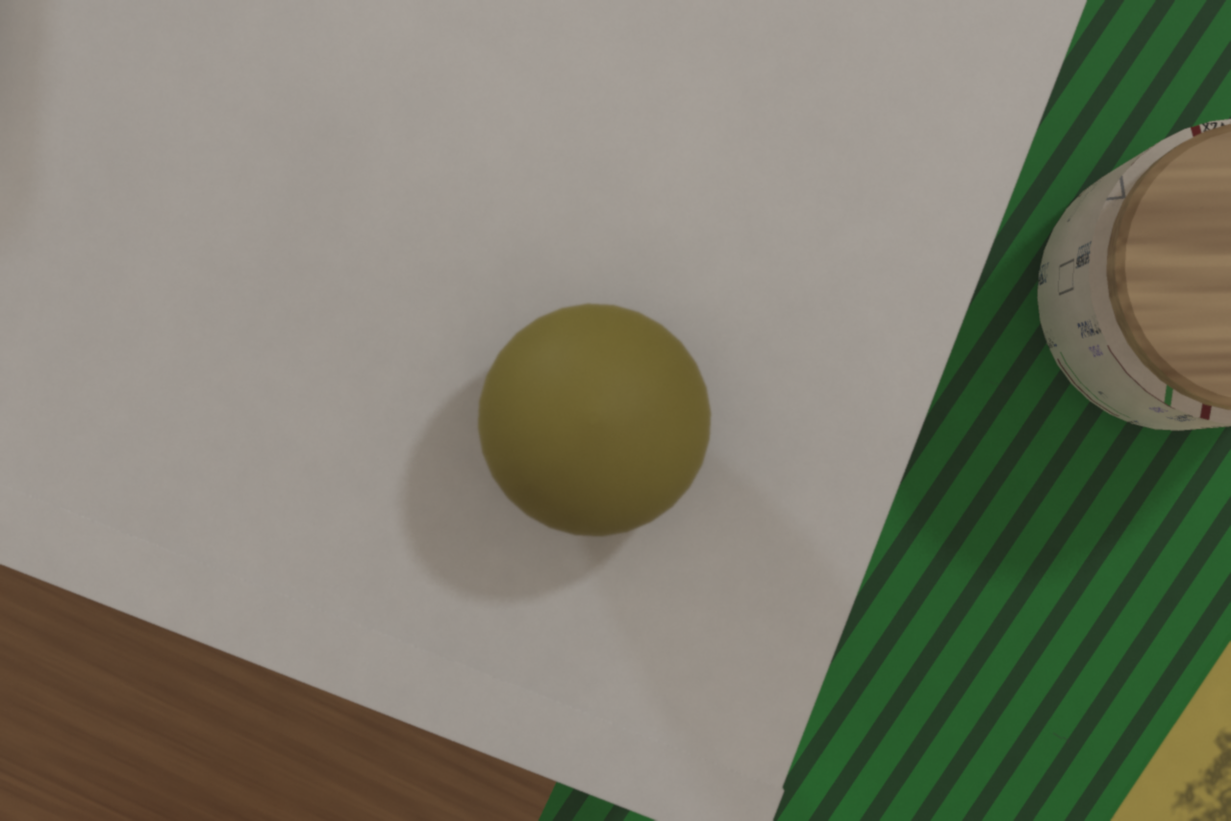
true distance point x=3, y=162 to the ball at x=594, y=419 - 12 cm.
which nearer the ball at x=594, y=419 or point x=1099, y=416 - The ball at x=594, y=419.
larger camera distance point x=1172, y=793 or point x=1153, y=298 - Point x=1172, y=793.
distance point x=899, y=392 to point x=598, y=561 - 6 cm.
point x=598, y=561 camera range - 48 cm.
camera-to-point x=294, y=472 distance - 48 cm.
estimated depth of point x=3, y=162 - 48 cm.
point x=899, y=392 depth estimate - 48 cm.
